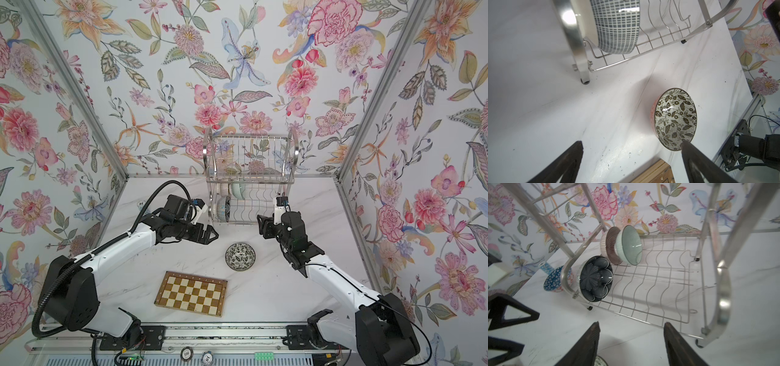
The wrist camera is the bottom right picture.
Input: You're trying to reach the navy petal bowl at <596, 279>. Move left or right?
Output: To center on the navy petal bowl at <596, 279>, the arm must translate left.
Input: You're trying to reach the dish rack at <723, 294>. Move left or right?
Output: To center on the dish rack at <723, 294>, the arm must translate right.
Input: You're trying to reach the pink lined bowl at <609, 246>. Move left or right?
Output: To center on the pink lined bowl at <609, 246>, the arm must translate left.
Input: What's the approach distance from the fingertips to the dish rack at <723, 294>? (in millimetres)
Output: Ignoring sideways offset, the dish rack at <723, 294> is ahead of the fingertips along the gripper's axis by 37 millimetres.
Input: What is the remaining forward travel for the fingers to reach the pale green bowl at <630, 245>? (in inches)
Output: In the gripper's forward direction, the gap from the tips to the pale green bowl at <630, 245> measures 11.2 inches.
